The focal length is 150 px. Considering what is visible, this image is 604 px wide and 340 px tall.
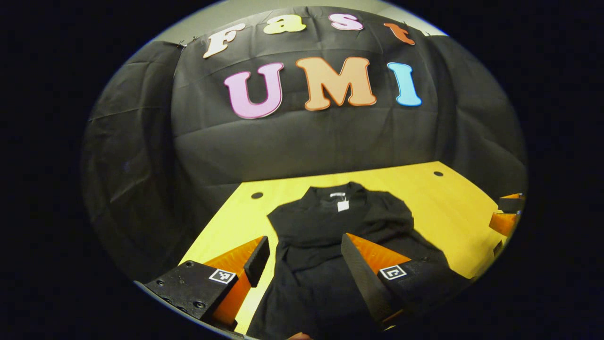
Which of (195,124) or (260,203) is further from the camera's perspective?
(195,124)

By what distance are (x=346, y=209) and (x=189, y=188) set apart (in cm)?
91.2

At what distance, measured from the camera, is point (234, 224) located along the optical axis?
40.1cm

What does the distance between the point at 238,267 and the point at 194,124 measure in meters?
0.84

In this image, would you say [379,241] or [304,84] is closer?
[379,241]

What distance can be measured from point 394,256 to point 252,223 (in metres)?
0.40

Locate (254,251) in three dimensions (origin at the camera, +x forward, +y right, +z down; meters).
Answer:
(0.100, -0.038, 0.073)

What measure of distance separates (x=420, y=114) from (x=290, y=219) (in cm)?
77.8

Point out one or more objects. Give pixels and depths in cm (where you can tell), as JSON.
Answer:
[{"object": "black long-sleeved button-front garment", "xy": [337, 236], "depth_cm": 26.9}, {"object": "yellow wooden table", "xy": [453, 207]}]

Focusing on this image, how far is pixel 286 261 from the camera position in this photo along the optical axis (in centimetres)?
24.9

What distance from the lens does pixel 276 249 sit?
28.9 cm

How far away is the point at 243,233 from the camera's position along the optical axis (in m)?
0.36

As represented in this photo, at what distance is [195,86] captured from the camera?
0.53 meters

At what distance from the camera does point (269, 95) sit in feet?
1.86

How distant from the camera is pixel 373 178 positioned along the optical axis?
0.57 m

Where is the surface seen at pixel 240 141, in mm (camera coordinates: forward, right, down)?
(650, -284, -157)

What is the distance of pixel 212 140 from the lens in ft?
2.12

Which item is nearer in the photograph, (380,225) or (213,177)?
(380,225)
